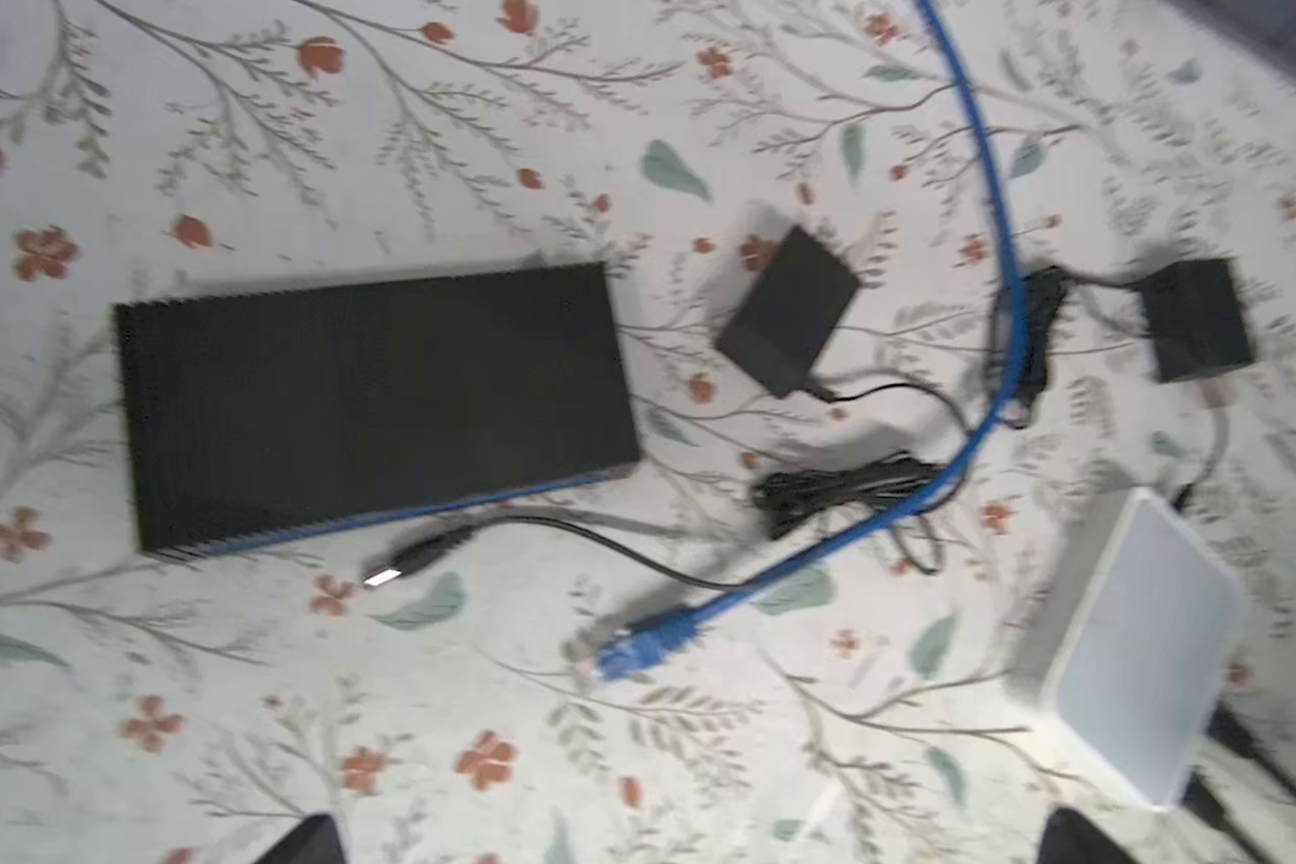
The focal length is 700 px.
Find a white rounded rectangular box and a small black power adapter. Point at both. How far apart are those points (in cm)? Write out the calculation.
White rounded rectangular box: at (1137, 652), depth ≈ 27.6 cm
Small black power adapter: at (788, 313), depth ≈ 25.6 cm
Gap across the image ≈ 18.6 cm
Depth gap = 27.6 − 25.6 = 2.0 cm
Straight-line distance = √(gap across the image² + depth gap²) = √(18.6² + 2.0²) = 18.7 cm
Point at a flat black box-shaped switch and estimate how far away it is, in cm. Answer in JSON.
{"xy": [374, 404], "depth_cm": 20.9}
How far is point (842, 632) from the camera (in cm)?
26.5
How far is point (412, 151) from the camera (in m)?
0.251
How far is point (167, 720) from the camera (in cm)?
19.9
